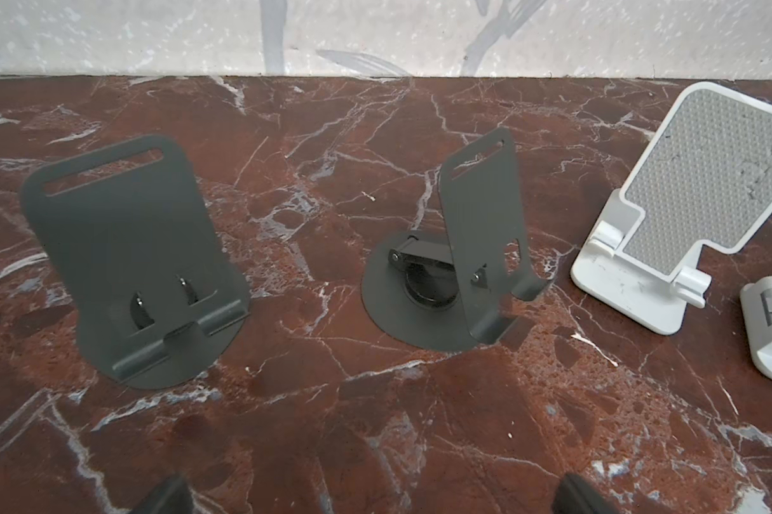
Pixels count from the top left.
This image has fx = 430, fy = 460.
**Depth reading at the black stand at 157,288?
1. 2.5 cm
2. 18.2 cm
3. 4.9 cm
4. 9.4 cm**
2. 18.2 cm

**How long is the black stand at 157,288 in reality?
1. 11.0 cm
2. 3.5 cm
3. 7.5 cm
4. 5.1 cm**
1. 11.0 cm

